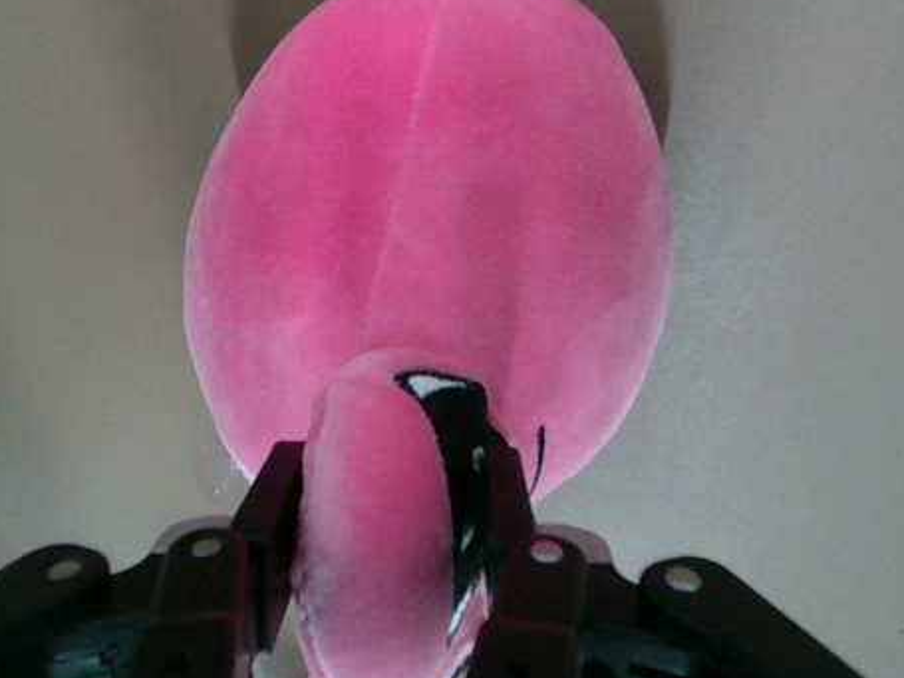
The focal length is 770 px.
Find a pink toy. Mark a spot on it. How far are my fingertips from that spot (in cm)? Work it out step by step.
Where the fingertips would meet: at (392, 522), depth ≈ 16.4 cm
Pink toy: at (428, 233), depth ≈ 16.8 cm
Ahead = object depth - fingertip depth = 16.8 - 16.4 = 0.4 cm
Right of the fingertips ≈ 0.8 cm
Down from the fingertips ≈ -6.2 cm
Total distance = √(ahead² + right² + down²) = √(0.4² + 0.8² + (-6.2)²) = 6.3 cm
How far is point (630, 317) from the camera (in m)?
0.192
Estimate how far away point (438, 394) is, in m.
0.147
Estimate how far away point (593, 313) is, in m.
0.182
